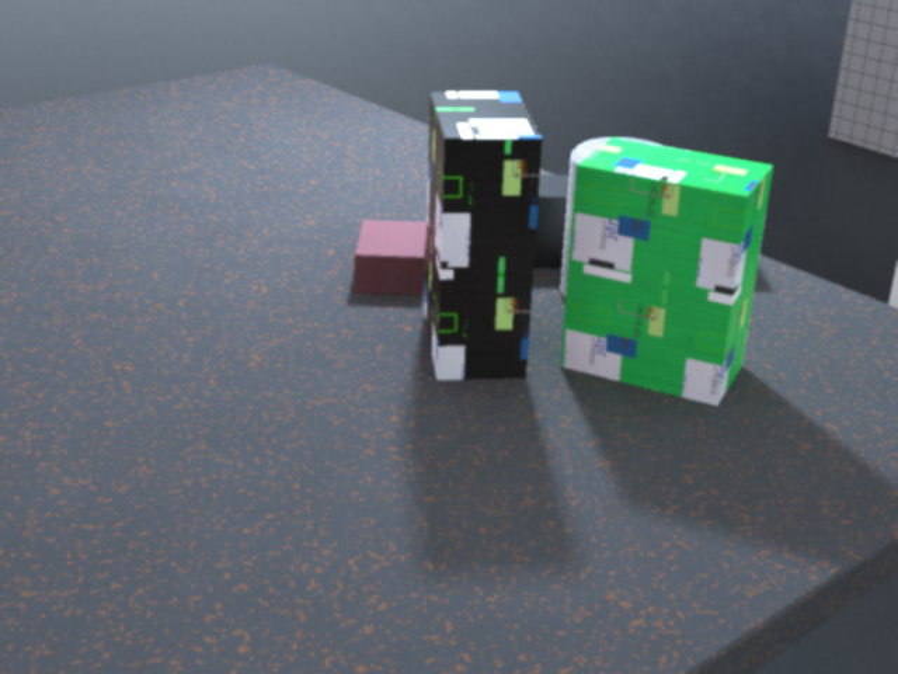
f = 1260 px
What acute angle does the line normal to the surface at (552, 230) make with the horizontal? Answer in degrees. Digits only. 0
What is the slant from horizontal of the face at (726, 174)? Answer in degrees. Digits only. 0
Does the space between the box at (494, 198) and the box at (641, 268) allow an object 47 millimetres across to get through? No.
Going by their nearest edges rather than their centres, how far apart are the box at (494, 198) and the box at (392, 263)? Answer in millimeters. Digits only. 30
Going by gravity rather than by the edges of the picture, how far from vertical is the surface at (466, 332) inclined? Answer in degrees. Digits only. 0
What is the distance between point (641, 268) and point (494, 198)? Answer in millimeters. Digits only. 100
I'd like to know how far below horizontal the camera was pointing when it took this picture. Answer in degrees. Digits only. 27
